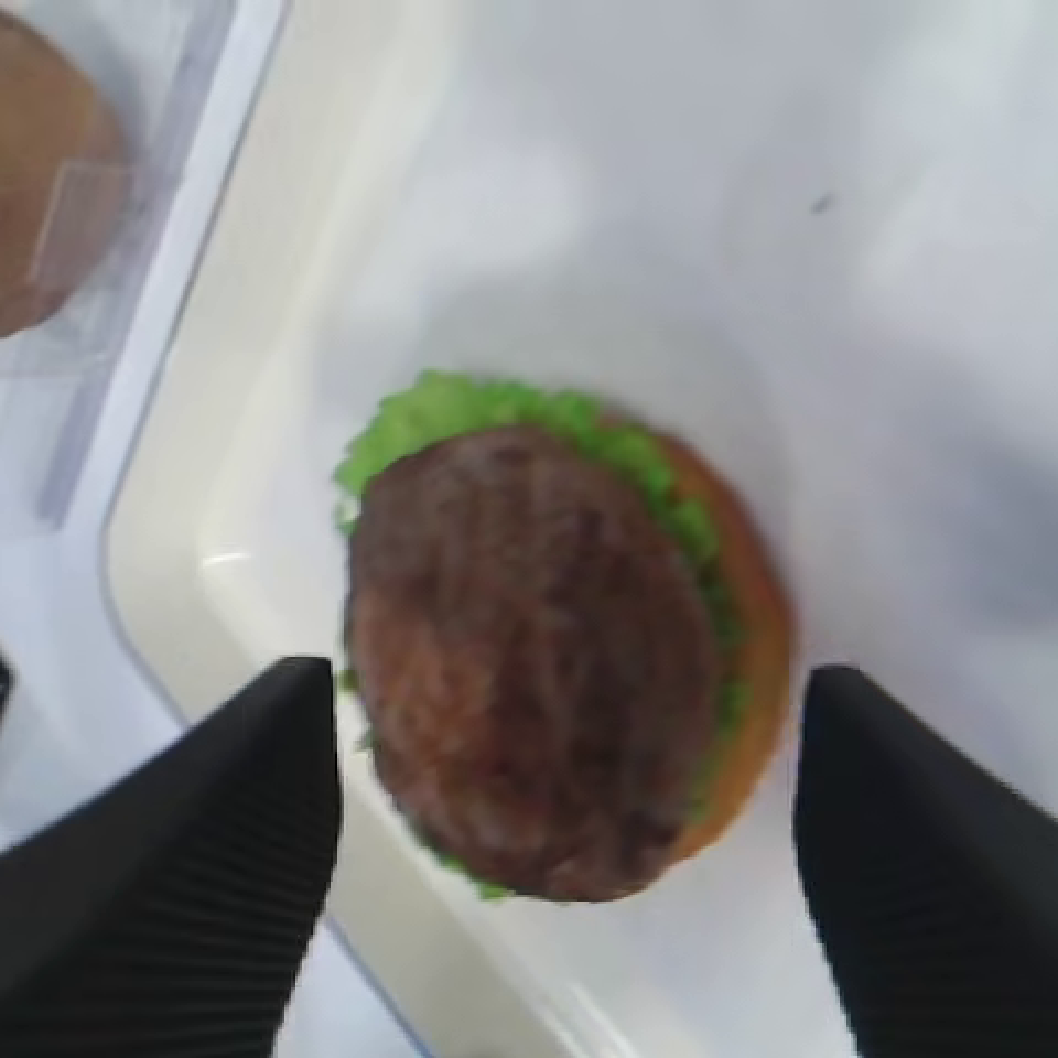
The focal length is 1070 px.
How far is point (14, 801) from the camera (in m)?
0.46
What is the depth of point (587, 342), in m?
0.23
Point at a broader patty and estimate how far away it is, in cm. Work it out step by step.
Position in the image: (536, 567)
Endpoints: (481, 432), (593, 901)
Size in pixels = √((593 − 481)² + (901 − 432)²) = 482 px
True size ≈ 9.1 cm
Distance from the camera = focal length × true size ÷ size in pixels = 1070 × 9.1 ÷ 482 = 20.2 cm
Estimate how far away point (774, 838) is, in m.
0.22
